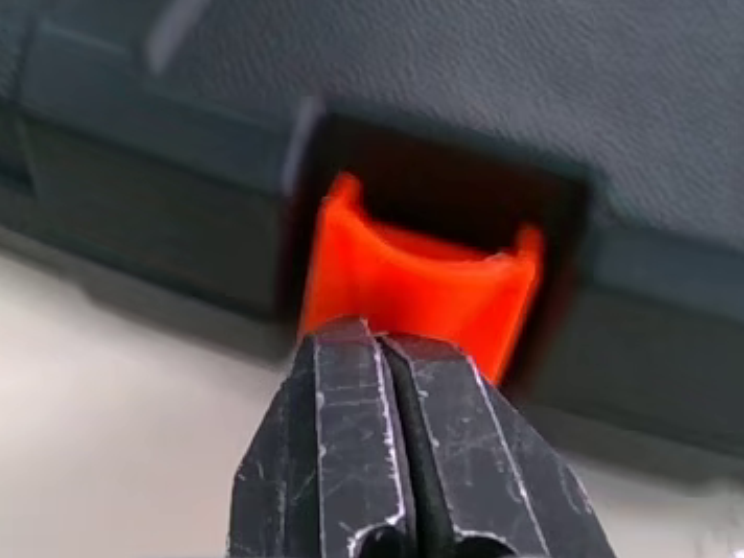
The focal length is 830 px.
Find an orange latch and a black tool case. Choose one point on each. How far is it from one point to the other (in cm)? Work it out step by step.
Orange latch: pixel (412, 283), depth: about 9.1 cm
Black tool case: pixel (690, 49), depth: about 10.4 cm
Difference across the image: about 4.7 cm
Depth difference = 10.4 - 9.1 = 1.3 cm
Straight-line distance = sqrt(difference across the image^2 + depth difference^2) = sqrt(4.7^2 + 1.3^2) = 4.9 cm
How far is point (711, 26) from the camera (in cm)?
10.6
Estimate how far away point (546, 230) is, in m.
0.100
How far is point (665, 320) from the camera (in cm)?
9.6
